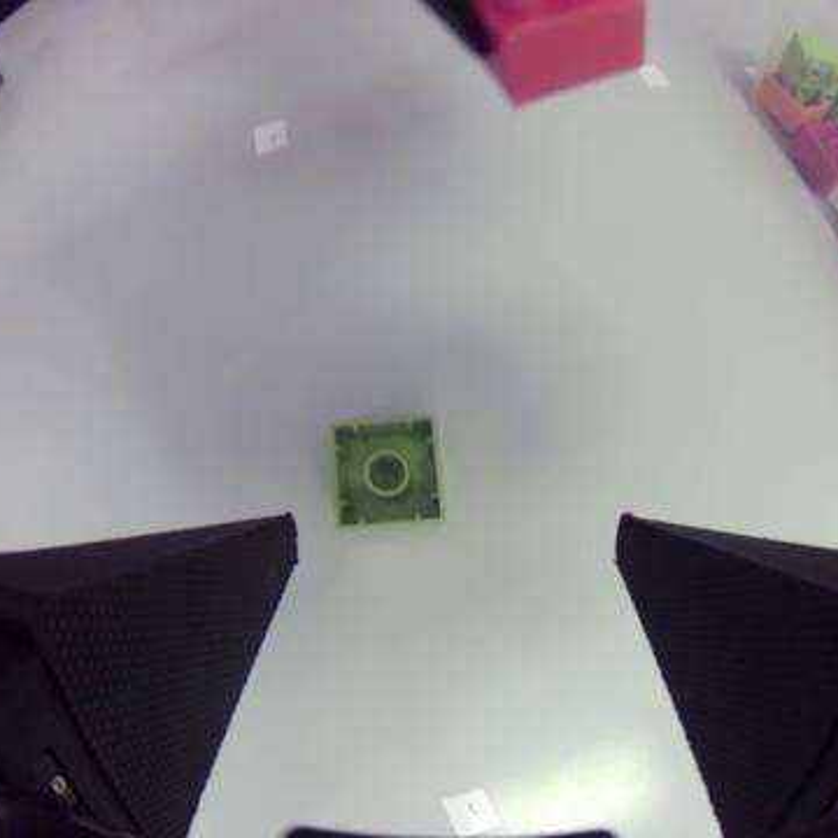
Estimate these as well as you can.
(1) Putting the red duplo brick near <564, 43> into the spot the green brick near <387, 489> currently occupies means moving it which way in the image, right or left?
Solution: left
(2) To line the red duplo brick near <564, 43> up horizontally with the green brick near <387, 489> in the image, which way should it slide, left or right?
Solution: left
(3) If a level laser beam moves upward across the image from its bottom, which of the green brick near <387, 489> or the red duplo brick near <564, 43> does it cross first?
Solution: the green brick
